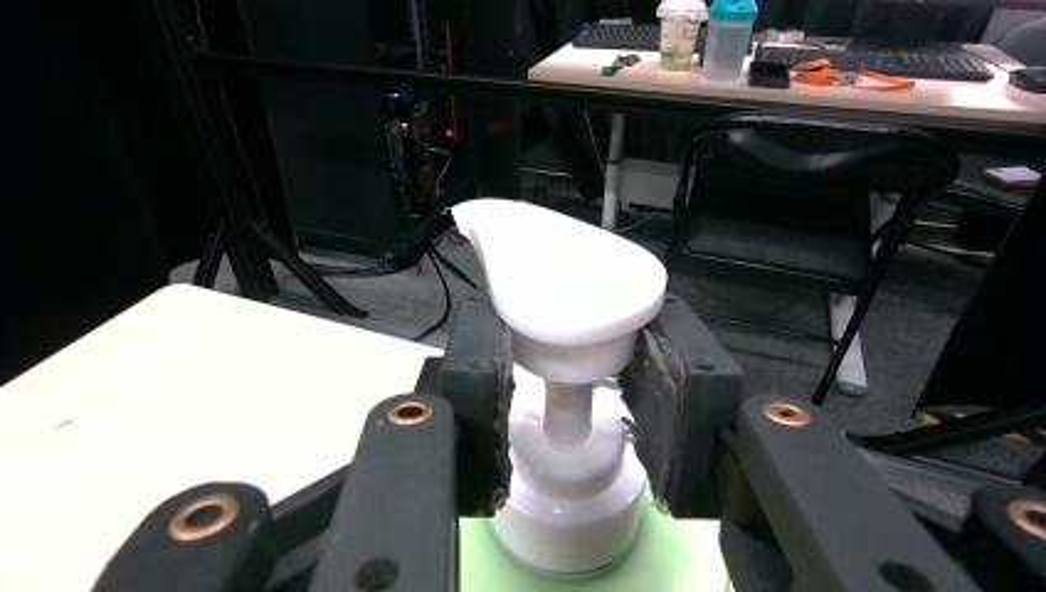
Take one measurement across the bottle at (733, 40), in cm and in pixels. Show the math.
Actual size ≈ 7.5 cm
Edges: (709, 36), (748, 43)
Size in pixels = √((748 - 709)² + (43 - 36)²) = 40 px
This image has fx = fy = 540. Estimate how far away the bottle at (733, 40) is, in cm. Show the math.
Distance = focal length · actual size / size in pixels = 540 · 7.5 / 40 = 101.2 cm
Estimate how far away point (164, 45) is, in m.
1.226
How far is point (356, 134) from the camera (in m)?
1.601
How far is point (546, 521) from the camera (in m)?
0.124
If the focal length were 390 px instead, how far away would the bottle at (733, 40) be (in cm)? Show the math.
Distance = focal length · actual size / size in pixels = 390 · 7.5 / 40 = 73.1 cm
